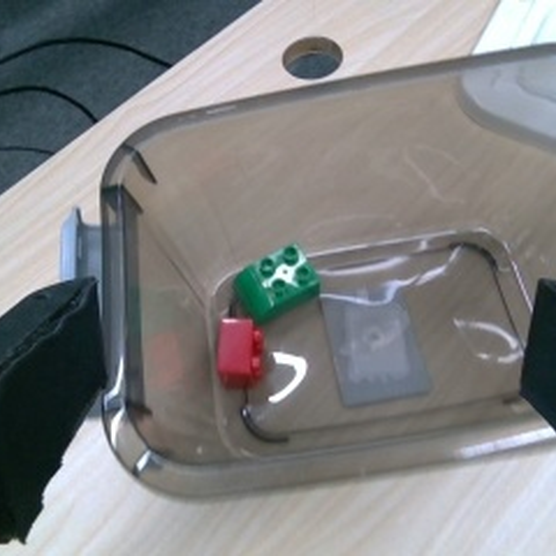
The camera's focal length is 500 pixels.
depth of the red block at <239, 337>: 0.282 metres
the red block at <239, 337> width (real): 0.025 metres
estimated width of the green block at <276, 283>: 0.046 metres
